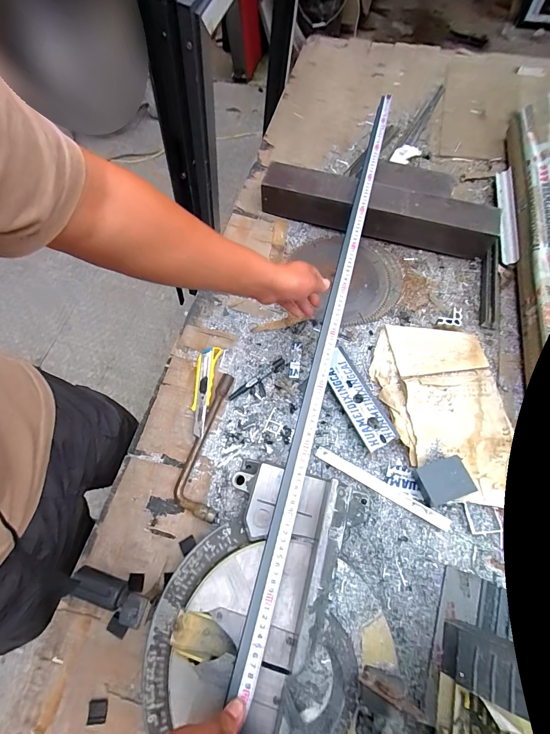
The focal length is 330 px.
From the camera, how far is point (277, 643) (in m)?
0.429

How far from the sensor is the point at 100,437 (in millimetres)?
619

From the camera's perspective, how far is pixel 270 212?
0.821 meters

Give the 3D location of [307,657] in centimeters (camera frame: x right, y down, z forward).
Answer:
(3.6, 32.9, 37.7)

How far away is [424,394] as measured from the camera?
63.1 cm

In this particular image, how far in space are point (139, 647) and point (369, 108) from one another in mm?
1328

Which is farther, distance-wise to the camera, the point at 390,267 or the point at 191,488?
the point at 390,267

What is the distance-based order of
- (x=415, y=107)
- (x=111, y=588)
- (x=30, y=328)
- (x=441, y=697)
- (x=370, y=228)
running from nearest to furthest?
(x=441, y=697), (x=111, y=588), (x=370, y=228), (x=415, y=107), (x=30, y=328)

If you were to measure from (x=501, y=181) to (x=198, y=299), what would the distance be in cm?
80.8

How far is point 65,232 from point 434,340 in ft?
2.160

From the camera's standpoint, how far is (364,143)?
951 millimetres

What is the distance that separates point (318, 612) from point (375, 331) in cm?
52.0

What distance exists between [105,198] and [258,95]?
2210 millimetres

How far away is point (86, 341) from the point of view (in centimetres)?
148.1

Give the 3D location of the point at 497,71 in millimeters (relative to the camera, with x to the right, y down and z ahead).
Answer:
(673, -895, 1007)

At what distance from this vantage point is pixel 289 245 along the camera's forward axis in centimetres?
79.7

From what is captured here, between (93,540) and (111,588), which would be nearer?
(111,588)

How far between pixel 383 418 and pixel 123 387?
116.9 cm

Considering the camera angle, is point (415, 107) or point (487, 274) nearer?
point (487, 274)

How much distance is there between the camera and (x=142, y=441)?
0.612 metres

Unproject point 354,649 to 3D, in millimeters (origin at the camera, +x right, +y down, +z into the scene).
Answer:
(101, 359, 424)

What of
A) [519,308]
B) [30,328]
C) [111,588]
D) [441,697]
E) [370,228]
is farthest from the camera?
[30,328]

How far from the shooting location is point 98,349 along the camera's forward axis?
1468mm
